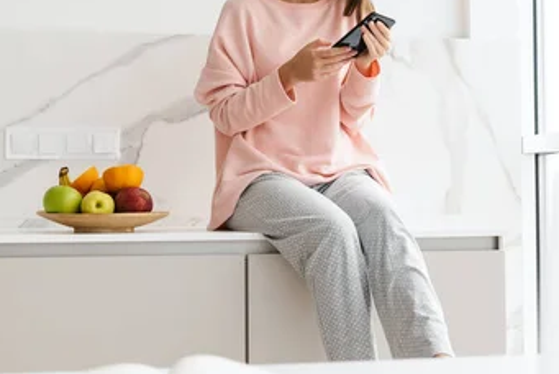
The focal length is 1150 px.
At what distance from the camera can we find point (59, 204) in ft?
8.37

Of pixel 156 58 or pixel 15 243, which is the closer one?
pixel 15 243

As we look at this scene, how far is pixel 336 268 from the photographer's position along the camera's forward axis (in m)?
2.30

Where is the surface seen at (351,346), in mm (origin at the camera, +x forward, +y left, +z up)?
(2266, -142, -315)

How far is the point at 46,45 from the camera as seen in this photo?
2.96m

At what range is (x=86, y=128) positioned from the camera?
296 cm

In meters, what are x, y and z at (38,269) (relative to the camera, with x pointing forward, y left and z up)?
(2.38, 0.50, -0.17)

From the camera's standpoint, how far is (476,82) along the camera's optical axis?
321 cm

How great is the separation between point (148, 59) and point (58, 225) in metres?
0.49

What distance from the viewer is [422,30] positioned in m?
3.21

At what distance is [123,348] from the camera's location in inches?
94.1

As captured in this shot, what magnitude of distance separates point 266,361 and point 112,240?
0.41 metres

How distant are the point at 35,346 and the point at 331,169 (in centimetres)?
78

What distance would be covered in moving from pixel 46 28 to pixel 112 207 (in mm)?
642

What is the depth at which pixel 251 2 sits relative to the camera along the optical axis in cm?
273

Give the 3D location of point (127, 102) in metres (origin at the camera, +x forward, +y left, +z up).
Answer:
(2.99, 0.40, 0.22)

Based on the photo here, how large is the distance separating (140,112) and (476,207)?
97cm

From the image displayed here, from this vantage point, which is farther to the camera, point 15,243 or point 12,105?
point 12,105

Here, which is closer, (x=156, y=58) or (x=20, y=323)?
(x=20, y=323)

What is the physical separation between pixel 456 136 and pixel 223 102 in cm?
84

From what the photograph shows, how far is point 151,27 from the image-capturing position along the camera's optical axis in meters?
3.04
